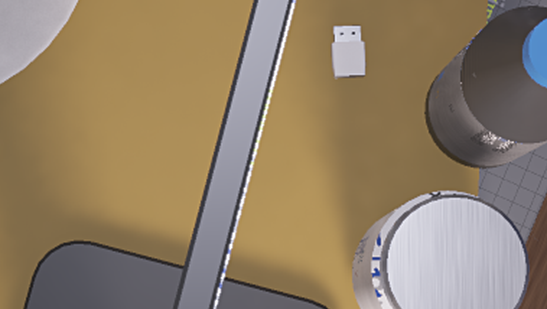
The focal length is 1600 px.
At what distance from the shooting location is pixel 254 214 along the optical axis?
2.793 ft

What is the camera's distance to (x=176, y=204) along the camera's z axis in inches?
33.45

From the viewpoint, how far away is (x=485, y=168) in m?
0.858

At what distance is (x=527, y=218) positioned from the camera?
862 mm

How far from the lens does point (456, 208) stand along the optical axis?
2.435 feet

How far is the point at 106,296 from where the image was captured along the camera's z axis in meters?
0.832

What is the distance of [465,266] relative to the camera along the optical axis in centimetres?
73.9

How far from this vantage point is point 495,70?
0.714 metres

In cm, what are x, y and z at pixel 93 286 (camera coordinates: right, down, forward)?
(-9.4, 6.9, 83.2)

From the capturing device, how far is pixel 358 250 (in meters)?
0.832
